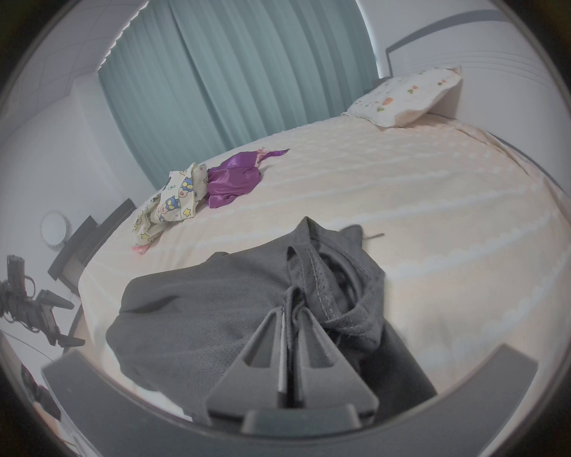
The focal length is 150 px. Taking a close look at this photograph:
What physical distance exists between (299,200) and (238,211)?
117 millimetres

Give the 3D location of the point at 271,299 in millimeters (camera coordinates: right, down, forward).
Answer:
(-11, 56, 116)

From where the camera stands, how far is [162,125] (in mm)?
1350

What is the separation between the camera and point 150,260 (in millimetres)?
272

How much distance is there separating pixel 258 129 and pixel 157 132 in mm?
1404

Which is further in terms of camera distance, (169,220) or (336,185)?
(169,220)

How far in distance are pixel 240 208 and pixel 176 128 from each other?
1.99 meters

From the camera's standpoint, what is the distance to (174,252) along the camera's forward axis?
259 mm

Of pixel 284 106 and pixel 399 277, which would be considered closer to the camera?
pixel 399 277

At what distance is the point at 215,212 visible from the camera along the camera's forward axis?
318mm

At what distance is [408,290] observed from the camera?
3.95 inches

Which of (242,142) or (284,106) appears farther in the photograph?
(242,142)

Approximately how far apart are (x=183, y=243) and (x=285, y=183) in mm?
240

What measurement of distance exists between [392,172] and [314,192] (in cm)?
14.2

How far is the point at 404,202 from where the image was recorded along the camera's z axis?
0.552ft

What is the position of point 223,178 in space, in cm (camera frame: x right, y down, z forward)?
(-14.3, -11.6, 33.4)

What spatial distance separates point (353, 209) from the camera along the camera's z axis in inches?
7.49

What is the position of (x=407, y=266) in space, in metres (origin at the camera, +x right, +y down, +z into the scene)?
(0.111, 0.034, 0.114)

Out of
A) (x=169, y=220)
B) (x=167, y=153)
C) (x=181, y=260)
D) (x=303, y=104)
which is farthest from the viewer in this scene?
(x=167, y=153)

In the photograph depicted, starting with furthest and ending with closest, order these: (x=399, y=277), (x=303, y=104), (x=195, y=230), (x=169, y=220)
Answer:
(x=303, y=104) → (x=169, y=220) → (x=195, y=230) → (x=399, y=277)

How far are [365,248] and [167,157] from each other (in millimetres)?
2472

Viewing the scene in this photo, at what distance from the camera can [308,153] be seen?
0.41 m

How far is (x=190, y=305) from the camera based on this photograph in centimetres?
12.5
